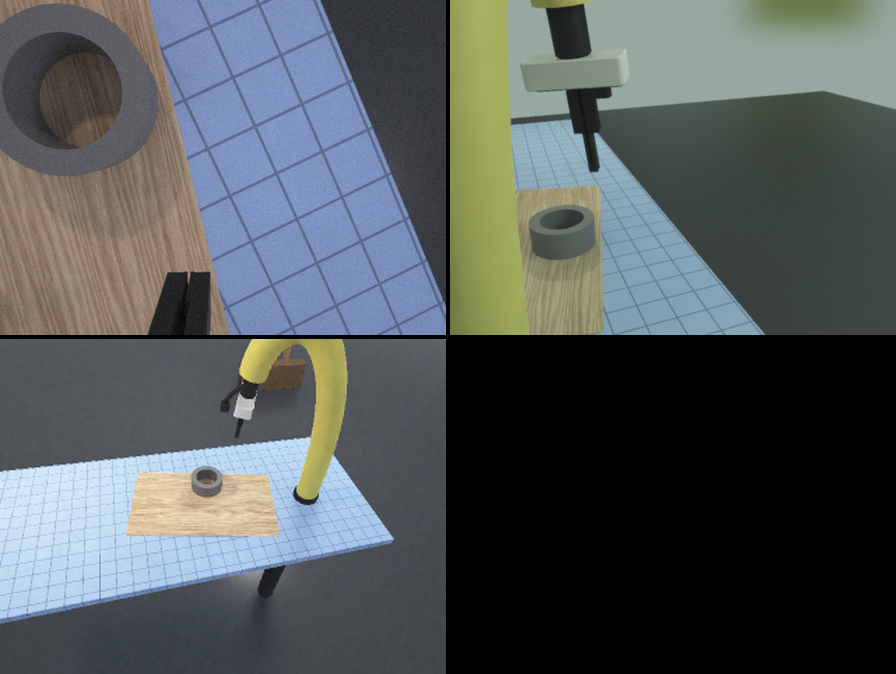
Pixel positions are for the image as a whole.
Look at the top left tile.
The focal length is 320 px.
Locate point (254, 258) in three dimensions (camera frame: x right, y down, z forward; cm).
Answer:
(2.7, 7.9, 27.9)

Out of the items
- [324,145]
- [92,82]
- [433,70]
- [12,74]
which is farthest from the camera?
[433,70]

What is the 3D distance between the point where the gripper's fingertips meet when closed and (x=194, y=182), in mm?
175

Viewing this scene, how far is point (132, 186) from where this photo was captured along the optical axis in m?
0.264

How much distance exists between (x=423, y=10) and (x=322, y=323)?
4.087 ft

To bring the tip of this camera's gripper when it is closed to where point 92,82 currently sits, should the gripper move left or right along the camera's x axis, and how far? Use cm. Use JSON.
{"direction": "left", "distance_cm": 9.4}

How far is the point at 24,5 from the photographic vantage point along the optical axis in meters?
0.247

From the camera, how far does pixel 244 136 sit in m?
0.270

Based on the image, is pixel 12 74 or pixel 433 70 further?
pixel 433 70

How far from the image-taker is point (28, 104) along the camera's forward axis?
0.772 feet

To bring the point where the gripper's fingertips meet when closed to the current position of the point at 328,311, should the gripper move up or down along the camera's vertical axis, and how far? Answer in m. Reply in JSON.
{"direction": "down", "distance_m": 0.093}

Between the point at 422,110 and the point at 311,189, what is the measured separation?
3.624 feet

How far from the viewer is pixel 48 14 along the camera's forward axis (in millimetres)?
204

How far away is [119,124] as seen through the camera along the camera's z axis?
8.37 inches

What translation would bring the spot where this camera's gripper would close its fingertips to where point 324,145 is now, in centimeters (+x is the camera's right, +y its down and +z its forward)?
(9.8, -5.7, 17.9)

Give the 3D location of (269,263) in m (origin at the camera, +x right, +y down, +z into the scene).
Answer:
(0.042, 0.085, 0.281)

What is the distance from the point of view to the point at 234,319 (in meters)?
0.282

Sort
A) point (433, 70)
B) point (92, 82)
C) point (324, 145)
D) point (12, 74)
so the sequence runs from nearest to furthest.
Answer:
point (12, 74) < point (92, 82) < point (324, 145) < point (433, 70)

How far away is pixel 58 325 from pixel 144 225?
112mm

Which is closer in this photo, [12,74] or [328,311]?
[12,74]

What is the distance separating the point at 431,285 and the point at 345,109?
183 millimetres

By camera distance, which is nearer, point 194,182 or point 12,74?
point 12,74

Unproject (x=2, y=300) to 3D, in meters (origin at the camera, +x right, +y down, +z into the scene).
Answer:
(-0.183, 0.110, 0.263)

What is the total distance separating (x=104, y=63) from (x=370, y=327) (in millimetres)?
329

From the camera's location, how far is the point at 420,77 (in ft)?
3.728

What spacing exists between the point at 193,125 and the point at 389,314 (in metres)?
0.249

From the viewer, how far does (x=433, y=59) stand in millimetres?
1135
